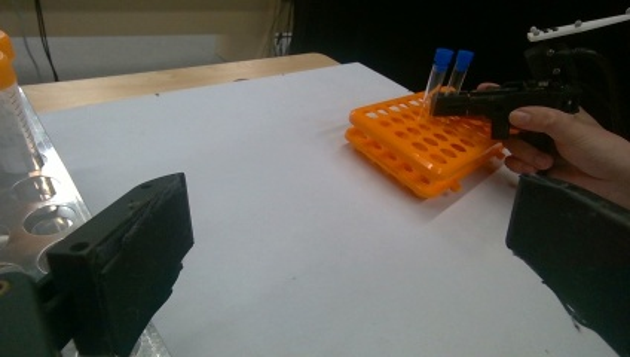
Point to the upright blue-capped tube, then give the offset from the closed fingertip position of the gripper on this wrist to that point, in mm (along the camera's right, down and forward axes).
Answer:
[462,67], offset (156, -131, 244)

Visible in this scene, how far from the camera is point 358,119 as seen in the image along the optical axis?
34.9 centimetres

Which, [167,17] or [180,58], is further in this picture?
[180,58]

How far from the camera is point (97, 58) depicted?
176.3cm

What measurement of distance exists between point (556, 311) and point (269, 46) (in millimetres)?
1861

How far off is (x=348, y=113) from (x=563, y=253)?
1.293 feet

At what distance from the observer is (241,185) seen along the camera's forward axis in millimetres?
296

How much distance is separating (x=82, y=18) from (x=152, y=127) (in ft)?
4.258

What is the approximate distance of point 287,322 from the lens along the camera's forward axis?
8.17 inches

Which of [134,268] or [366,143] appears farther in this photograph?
[366,143]

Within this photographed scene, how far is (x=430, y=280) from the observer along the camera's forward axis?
260mm

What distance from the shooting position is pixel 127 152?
0.967 ft

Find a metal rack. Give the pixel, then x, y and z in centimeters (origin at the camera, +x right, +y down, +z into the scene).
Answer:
(37, 216), at (-12.6, 1.7, 14.5)

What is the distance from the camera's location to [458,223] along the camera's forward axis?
322 millimetres

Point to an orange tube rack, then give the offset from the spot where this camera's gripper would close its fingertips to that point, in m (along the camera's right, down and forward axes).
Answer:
(416, 152), offset (0.090, -0.033, 0.201)

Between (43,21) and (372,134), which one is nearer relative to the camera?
(372,134)

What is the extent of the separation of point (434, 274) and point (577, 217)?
0.684ft

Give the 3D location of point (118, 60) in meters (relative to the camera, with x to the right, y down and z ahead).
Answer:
(-1.132, -0.681, 1.843)

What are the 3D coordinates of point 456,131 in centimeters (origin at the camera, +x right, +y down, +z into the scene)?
(16.3, -5.4, 36.8)

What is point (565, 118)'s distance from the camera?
1.004 feet
